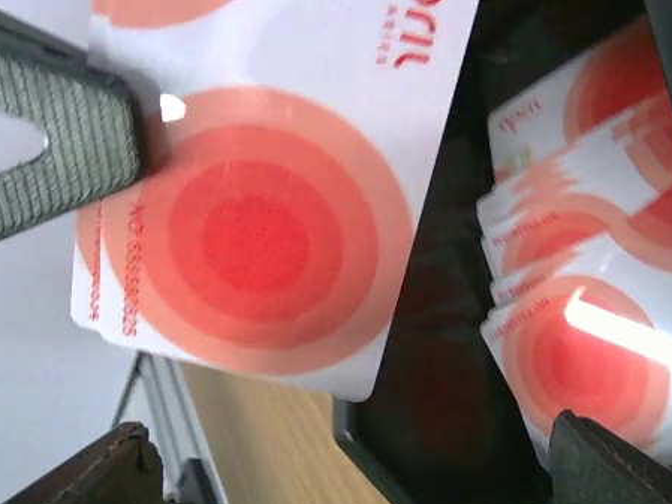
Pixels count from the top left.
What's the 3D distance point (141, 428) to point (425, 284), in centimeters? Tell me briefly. Going straight from point (141, 428) to point (425, 284) covers 12 cm.
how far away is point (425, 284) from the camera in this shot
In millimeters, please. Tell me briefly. The z-distance from the camera to point (425, 284) is 195 mm.
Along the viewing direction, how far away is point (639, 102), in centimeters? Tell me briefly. Looking through the camera, point (639, 102) is about 18 cm away.
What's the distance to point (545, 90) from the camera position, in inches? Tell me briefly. The depth of point (545, 90) is 8 in.
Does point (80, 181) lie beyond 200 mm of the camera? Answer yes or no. no
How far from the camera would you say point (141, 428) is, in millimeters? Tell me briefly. The distance between the lens and point (141, 428) is 94 mm.
